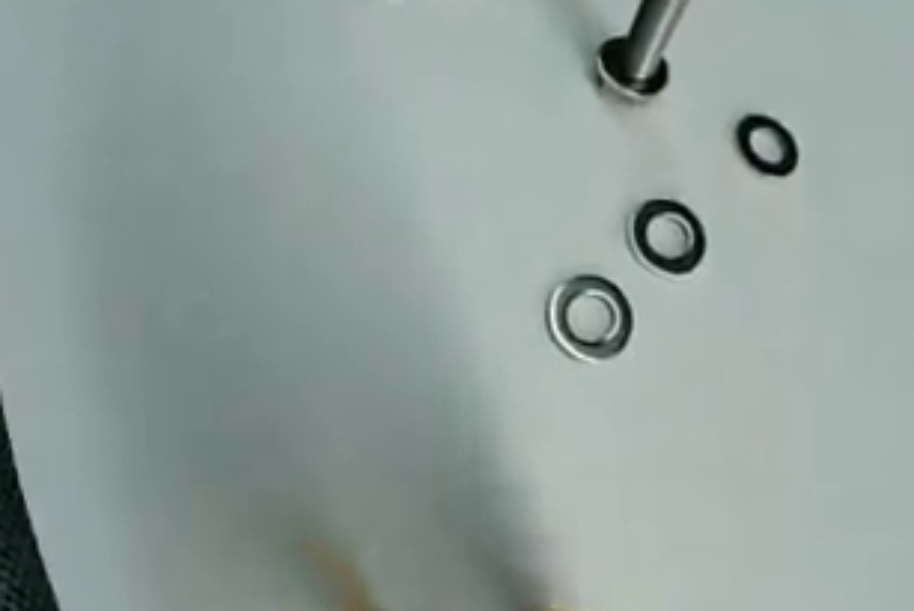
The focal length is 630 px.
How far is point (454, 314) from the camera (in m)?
0.136
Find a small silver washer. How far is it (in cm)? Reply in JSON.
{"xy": [585, 284], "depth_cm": 13.7}
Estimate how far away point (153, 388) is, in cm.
13.3
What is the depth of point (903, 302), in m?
0.136
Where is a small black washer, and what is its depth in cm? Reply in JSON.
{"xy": [751, 126], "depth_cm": 14.6}
